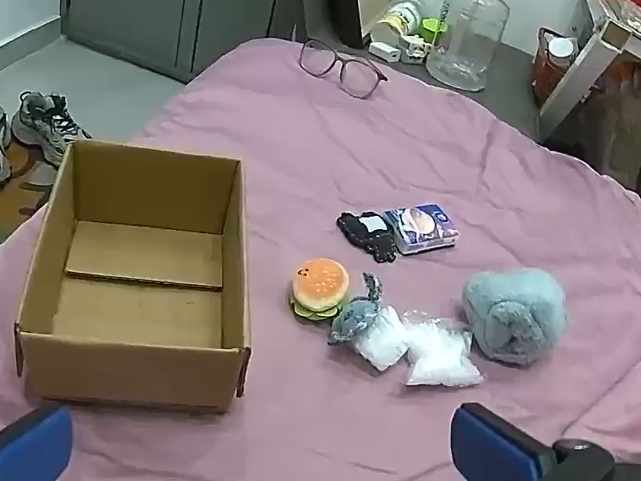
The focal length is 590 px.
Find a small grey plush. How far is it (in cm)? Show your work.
Pixel: (358, 314)
Edge pixels: (339, 343), (379, 282)
Span in pixels = √((379 - 339)² + (343 - 282)²) = 73 px
True span ≈ 6.5 cm
Distance = focal length · true span / span in pixels = 590 · 6.5 / 73 = 52.5 cm
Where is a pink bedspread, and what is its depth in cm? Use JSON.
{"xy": [328, 465], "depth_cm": 42.7}
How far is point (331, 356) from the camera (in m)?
0.500
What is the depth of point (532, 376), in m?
0.501
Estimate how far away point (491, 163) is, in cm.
74.4
